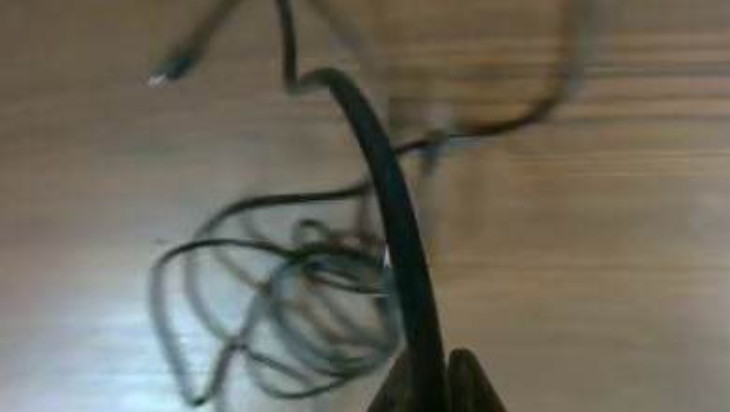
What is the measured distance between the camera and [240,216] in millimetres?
330

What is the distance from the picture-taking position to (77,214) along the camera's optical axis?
367mm

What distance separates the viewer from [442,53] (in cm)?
26.5

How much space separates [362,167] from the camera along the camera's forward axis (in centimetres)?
29.7

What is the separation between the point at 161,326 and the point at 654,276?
10.67 inches

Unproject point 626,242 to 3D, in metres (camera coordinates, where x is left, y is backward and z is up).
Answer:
(-0.118, -0.264, -0.017)

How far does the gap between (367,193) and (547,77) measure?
0.103 m

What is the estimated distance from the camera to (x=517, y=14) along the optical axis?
24.8 cm

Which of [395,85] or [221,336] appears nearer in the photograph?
[395,85]

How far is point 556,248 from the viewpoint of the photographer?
0.276m

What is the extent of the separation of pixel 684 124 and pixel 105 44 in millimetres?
284

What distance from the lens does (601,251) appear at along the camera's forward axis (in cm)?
26.9

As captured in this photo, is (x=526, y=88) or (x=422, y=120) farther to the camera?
(x=422, y=120)

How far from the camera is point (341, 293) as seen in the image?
1.063 ft

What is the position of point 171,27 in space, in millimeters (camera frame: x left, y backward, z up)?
(95, -308, 89)

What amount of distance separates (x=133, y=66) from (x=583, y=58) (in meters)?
0.224
